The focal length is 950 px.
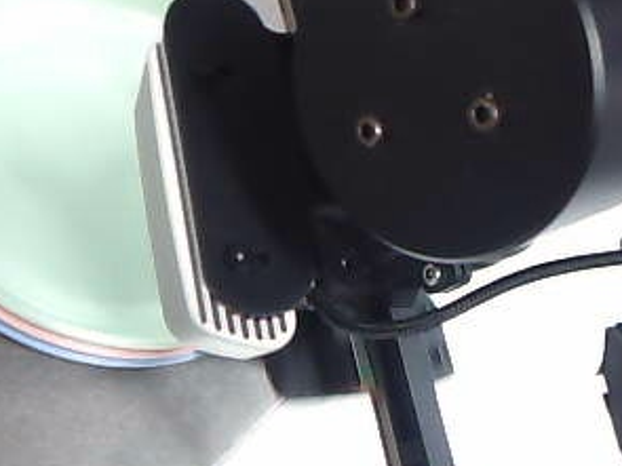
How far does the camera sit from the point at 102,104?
0.471 m

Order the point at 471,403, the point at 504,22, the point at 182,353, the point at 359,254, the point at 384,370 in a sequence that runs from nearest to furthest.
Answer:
the point at 504,22, the point at 359,254, the point at 384,370, the point at 182,353, the point at 471,403

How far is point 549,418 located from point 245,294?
35.4 centimetres

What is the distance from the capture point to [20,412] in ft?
1.270

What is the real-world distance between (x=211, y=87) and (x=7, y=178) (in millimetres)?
271

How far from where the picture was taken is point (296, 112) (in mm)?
173

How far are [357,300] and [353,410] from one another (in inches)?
10.46

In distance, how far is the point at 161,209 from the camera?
180 mm

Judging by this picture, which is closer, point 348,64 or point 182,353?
point 348,64

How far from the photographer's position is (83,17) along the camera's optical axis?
1.570 feet

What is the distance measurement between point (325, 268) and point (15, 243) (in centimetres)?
25.7

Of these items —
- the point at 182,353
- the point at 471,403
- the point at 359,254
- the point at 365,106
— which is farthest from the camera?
the point at 471,403

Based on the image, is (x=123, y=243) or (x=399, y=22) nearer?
(x=399, y=22)

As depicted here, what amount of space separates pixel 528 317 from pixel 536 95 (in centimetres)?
39.7

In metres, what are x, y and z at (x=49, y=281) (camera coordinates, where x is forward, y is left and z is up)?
(0.409, 0.111, -0.021)

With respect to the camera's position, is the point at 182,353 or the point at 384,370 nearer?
the point at 384,370

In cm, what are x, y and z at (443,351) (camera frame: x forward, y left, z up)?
(22.9, -3.1, -2.7)

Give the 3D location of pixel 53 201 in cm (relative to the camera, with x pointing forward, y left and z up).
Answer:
(43.4, 11.7, 1.4)

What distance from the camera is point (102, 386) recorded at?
1.332 feet

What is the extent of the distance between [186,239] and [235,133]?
0.023m

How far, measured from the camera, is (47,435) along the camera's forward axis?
0.387m

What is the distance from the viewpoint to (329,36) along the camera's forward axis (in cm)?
16.3

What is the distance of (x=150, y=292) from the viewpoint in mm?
432
